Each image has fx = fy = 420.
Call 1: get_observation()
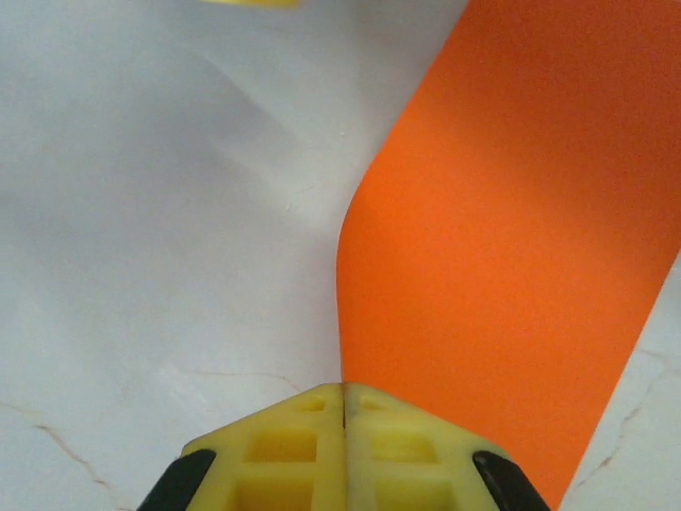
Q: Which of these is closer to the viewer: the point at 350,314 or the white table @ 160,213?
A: point at 350,314
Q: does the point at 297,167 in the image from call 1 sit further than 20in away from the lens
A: No.
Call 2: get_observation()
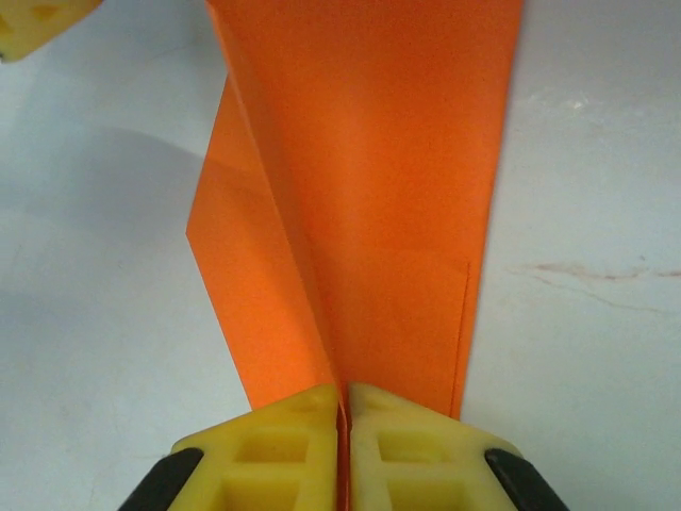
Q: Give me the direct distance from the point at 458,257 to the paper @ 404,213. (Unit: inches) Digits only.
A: 0.7
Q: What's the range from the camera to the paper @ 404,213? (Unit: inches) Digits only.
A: 4.0
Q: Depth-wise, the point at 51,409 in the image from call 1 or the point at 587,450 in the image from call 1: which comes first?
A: point at 587,450 in the image from call 1
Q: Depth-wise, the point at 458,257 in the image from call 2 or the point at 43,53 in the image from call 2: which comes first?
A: point at 458,257 in the image from call 2
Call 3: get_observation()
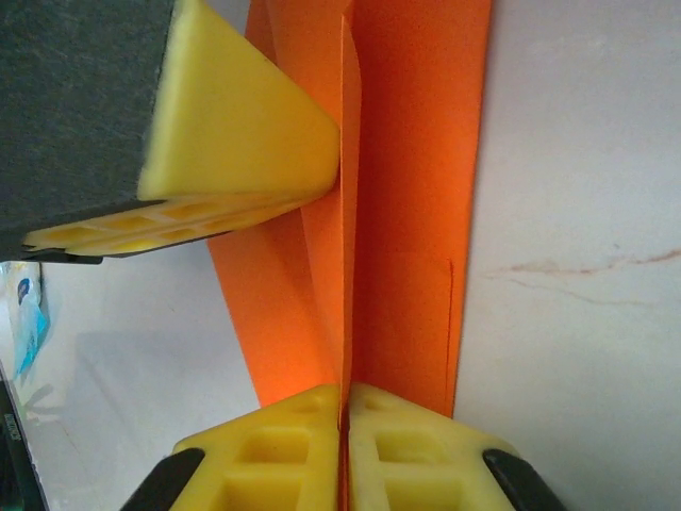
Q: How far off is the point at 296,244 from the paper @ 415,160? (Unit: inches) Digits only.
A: 1.6
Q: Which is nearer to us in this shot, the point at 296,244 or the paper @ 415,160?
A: paper @ 415,160
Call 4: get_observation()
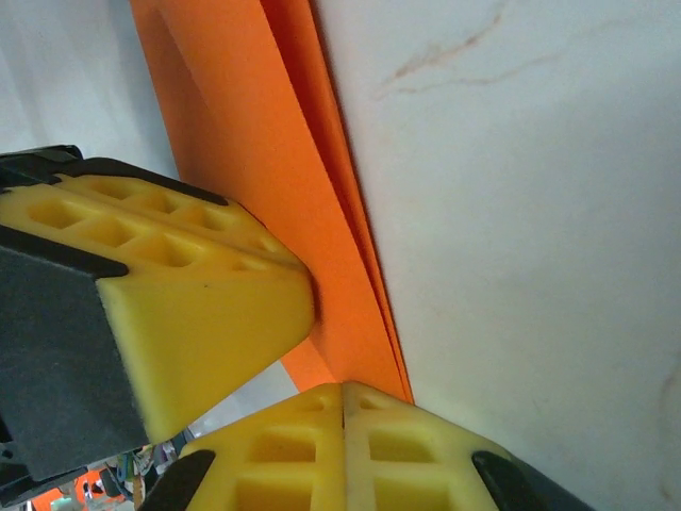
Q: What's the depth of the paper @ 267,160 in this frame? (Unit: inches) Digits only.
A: 3.6
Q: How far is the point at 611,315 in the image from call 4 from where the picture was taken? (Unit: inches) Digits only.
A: 1.8
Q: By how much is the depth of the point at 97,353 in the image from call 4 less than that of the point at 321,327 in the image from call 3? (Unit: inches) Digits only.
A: 1.4
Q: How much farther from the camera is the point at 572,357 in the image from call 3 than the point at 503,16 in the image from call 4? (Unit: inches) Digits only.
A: 1.0
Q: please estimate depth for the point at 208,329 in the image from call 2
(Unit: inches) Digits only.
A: 5.0
